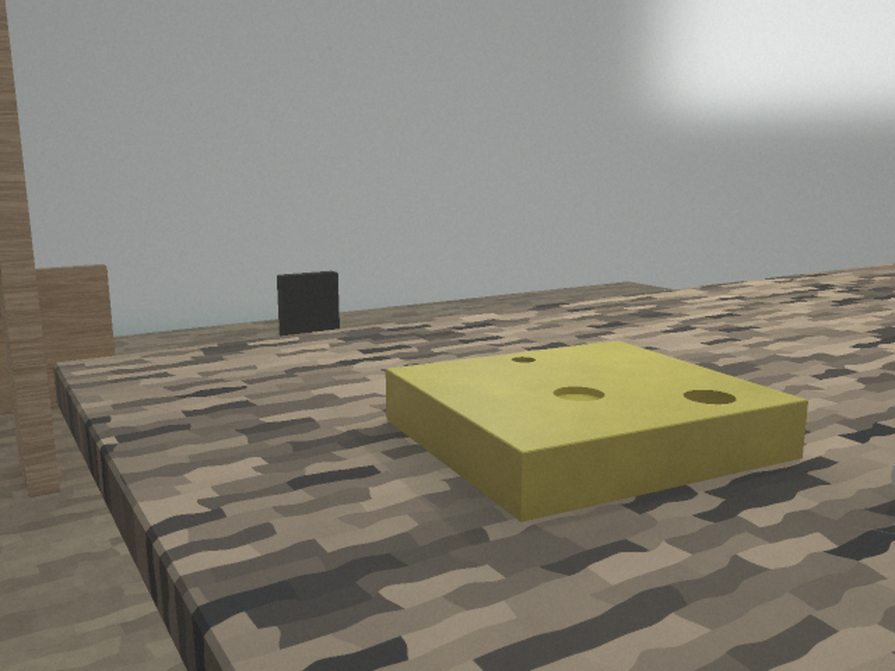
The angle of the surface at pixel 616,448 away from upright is 0°.
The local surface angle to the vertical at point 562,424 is 90°.
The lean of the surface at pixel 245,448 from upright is 90°.
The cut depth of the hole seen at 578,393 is 0.004 m.
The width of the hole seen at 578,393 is 0.023 m.
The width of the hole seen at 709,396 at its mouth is 0.022 m.
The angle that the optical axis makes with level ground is 12°.
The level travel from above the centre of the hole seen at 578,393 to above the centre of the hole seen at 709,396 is 0.057 m.
